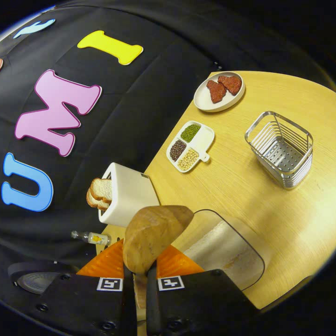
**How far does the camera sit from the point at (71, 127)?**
49.4 cm

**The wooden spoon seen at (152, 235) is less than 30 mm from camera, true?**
no

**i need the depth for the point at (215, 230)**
26.8 cm

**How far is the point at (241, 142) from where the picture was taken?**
31.9 cm

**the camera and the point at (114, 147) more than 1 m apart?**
no

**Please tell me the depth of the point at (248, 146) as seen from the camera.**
30.0 cm

